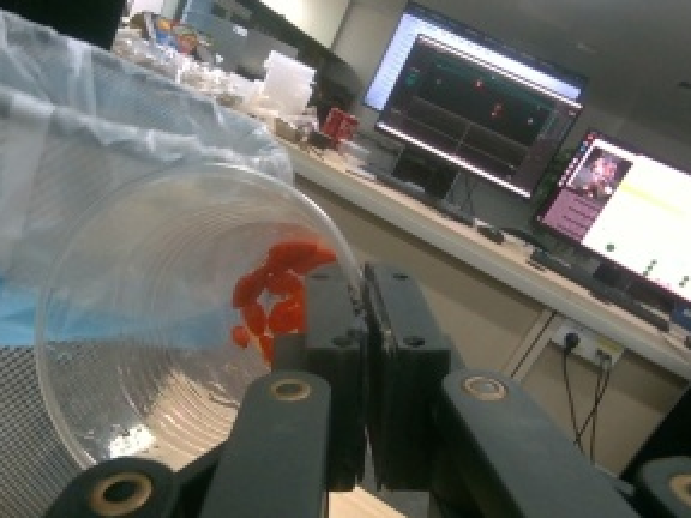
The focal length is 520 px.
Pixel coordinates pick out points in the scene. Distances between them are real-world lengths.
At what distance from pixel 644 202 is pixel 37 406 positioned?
5.938 feet

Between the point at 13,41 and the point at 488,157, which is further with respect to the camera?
the point at 488,157

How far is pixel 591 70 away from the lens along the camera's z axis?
305.2 centimetres

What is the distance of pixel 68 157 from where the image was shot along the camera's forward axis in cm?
16.3

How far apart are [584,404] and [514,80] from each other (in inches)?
40.25

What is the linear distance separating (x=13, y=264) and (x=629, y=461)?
1708mm

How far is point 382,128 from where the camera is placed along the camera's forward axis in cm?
186.4

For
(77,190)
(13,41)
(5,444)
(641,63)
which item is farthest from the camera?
(641,63)

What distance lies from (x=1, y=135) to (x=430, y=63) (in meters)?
1.79

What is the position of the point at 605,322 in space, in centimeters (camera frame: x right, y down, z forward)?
(68.8, 17.0, 143.4)

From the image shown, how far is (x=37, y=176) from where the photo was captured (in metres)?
0.16

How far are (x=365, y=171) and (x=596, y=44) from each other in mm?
2072

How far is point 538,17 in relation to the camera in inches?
119.56

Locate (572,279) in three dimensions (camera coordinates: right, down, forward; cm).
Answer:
(69.0, 6.3, 165.1)

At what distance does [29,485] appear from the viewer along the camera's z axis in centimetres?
24.6

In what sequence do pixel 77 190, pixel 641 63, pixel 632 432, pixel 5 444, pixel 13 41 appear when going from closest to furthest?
pixel 77 190 → pixel 5 444 → pixel 13 41 → pixel 632 432 → pixel 641 63

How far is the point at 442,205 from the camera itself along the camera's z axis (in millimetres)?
1788

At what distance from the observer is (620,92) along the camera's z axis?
119.88 inches

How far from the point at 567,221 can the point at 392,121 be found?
67.3cm

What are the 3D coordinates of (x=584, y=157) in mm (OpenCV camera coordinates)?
(750, -322, 1710)

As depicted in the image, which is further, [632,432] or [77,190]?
[632,432]

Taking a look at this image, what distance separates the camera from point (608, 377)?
58.25 inches

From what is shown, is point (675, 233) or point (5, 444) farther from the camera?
point (675, 233)
